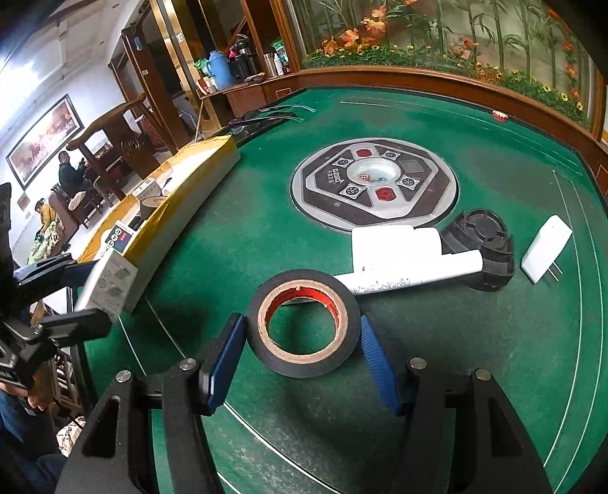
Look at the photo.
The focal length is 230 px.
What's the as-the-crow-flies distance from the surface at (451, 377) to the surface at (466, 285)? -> 10.4 cm
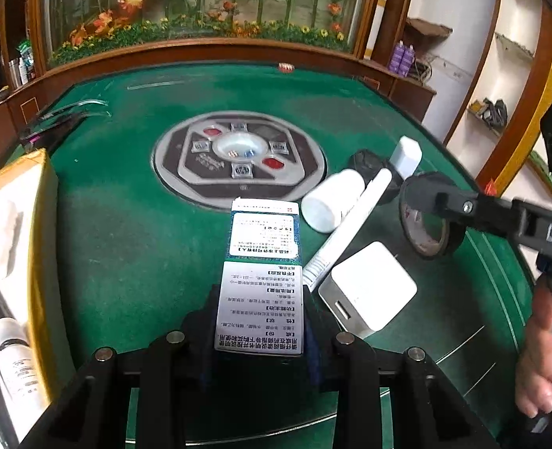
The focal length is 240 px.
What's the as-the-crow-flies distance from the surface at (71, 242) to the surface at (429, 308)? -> 30.8 cm
